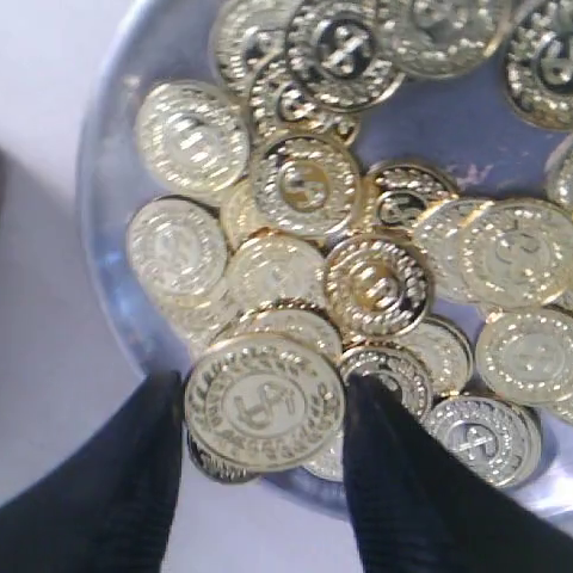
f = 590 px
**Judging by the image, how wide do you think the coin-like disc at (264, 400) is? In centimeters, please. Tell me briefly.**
The physical width of the coin-like disc at (264, 400) comes out to 3.4 centimeters.

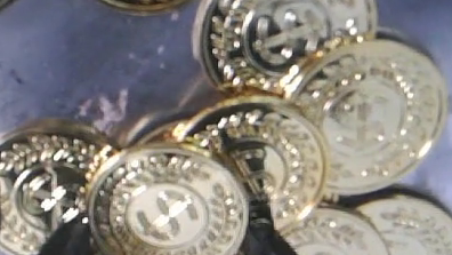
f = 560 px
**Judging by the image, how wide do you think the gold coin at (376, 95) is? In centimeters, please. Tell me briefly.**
The physical width of the gold coin at (376, 95) comes out to 2.5 centimeters.

